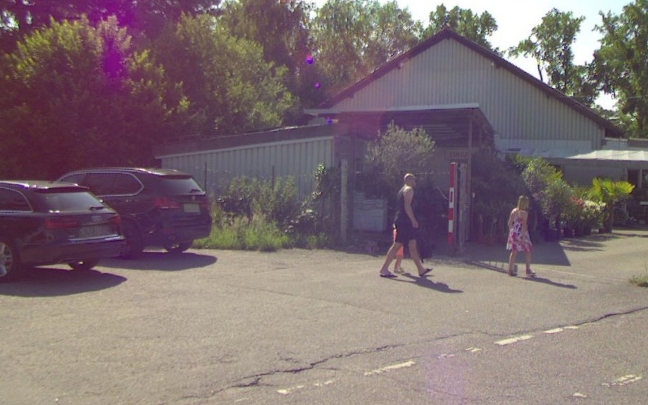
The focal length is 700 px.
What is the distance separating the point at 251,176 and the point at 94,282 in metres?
9.58

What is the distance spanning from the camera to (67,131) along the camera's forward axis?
62.5 ft

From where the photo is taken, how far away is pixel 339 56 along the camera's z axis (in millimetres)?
44914

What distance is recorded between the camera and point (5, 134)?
18337 millimetres

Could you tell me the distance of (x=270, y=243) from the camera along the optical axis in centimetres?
1553

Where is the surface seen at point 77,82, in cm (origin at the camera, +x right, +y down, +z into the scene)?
(-661, -311, 1898)

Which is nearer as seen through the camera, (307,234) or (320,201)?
(307,234)

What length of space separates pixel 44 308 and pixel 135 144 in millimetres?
15385

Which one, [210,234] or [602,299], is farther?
[210,234]

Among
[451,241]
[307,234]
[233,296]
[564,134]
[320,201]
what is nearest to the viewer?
[233,296]

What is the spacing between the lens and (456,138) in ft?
95.5

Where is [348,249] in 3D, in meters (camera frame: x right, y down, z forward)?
(0.56, 1.03, 15.79)

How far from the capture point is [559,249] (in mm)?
16395

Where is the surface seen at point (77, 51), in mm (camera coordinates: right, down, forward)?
(-6652, -3933, 19068)

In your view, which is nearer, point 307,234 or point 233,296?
point 233,296

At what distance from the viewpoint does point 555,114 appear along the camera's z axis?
31.2 m

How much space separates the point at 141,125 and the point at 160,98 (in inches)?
39.9

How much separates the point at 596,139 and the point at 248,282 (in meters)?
24.2

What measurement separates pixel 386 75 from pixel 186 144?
1519cm

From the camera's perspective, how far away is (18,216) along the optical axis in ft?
34.4

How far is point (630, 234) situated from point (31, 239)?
1789 centimetres

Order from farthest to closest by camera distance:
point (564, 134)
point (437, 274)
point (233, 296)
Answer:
point (564, 134) > point (437, 274) > point (233, 296)

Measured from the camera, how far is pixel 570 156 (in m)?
26.6
